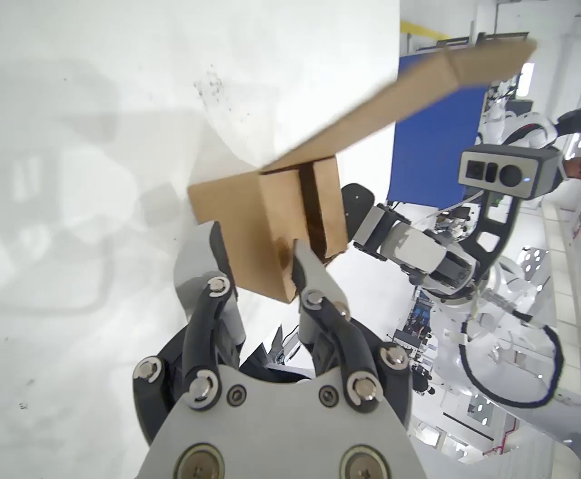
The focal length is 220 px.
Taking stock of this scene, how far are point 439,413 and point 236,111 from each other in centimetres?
687.6

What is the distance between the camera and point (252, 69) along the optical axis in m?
0.17

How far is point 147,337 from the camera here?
168mm

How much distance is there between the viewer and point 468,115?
0.72m

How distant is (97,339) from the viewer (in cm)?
14.0

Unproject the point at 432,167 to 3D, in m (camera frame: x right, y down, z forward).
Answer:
(0.635, -0.332, 0.897)

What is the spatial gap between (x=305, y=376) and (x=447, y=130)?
97.8 centimetres

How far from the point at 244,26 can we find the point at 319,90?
11.0 cm

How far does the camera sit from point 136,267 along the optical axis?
0.486ft

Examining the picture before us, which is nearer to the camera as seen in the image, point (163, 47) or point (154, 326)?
point (163, 47)

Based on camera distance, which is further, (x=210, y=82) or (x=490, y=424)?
(x=490, y=424)

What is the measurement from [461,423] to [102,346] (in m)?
7.10

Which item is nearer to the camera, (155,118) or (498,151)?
(155,118)

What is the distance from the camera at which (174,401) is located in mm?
65

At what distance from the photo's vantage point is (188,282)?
0.291 feet

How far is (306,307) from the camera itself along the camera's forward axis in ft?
0.28

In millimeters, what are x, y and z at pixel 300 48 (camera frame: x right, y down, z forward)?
(17, -192, 202)

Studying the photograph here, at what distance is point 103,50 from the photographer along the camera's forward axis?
10.3cm

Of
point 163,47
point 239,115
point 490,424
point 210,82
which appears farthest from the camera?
point 490,424

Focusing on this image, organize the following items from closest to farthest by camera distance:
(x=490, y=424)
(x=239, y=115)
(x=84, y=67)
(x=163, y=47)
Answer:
(x=84, y=67)
(x=163, y=47)
(x=239, y=115)
(x=490, y=424)

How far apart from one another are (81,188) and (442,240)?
0.25 meters

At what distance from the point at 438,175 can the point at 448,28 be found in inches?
143.53

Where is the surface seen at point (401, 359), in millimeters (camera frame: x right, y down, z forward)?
(40, 38, 71)
